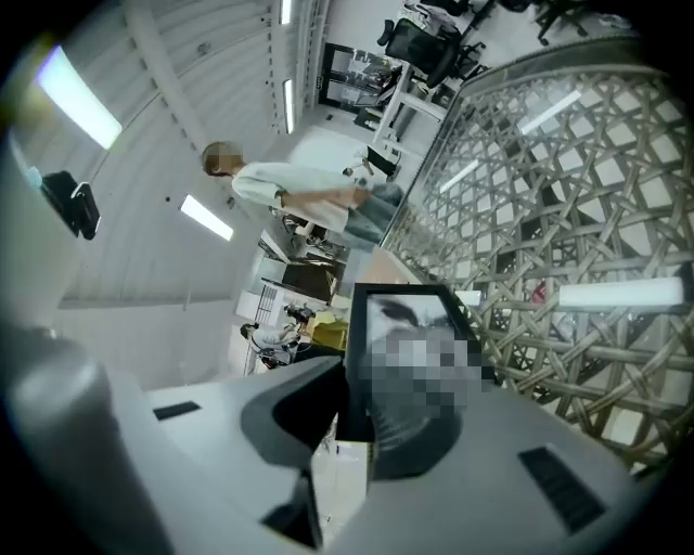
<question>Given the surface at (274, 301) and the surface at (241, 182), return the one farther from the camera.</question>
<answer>The surface at (274, 301).</answer>
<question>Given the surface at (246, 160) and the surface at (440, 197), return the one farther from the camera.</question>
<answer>The surface at (246, 160).</answer>
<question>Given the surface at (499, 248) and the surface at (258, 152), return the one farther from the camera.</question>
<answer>The surface at (258, 152).</answer>
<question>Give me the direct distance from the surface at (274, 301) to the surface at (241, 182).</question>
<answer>approx 8.29 m</answer>
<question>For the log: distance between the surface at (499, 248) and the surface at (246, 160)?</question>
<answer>My estimate is 3.74 m.</answer>
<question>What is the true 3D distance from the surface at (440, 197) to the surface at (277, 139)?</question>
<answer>Around 4.50 m, point to point.</answer>
